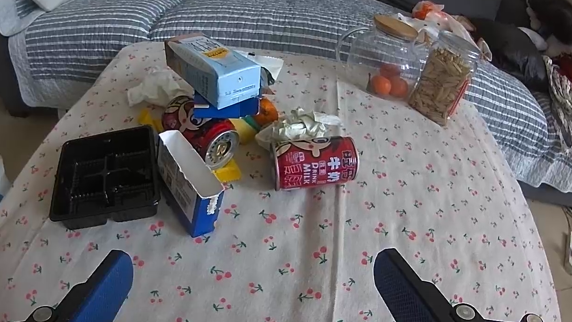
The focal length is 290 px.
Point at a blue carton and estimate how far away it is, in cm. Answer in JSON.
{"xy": [220, 73], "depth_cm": 24.1}
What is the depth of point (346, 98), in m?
0.442
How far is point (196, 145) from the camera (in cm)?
27.8
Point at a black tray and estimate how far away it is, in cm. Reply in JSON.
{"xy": [106, 175], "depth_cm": 27.2}
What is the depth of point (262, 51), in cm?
53.4
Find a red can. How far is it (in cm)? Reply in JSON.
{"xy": [317, 162], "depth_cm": 27.7}
